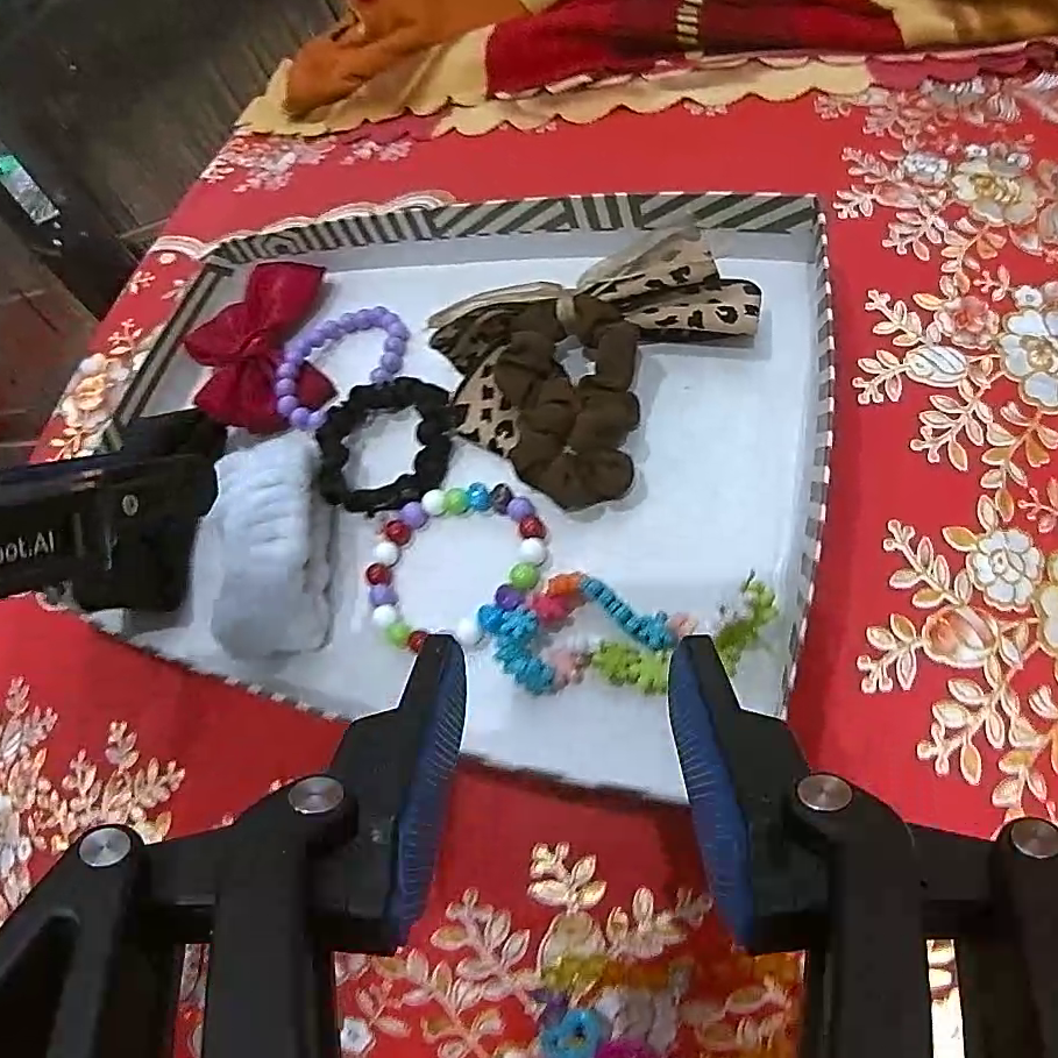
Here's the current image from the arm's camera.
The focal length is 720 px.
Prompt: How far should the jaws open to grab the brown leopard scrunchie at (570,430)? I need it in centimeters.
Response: 4.7 cm

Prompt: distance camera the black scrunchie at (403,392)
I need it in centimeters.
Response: 29.6 cm

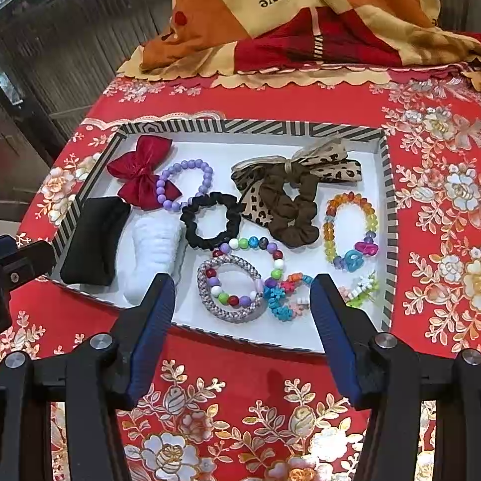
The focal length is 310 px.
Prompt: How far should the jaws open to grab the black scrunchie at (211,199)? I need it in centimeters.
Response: 6.1 cm

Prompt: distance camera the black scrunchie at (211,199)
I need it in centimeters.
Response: 31.1 cm

